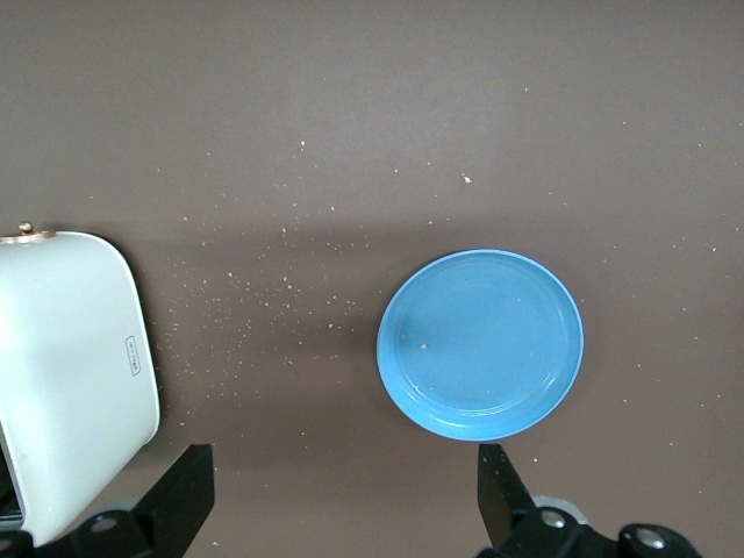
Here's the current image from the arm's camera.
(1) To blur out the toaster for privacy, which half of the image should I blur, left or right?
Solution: left
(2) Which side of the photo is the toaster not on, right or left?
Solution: right
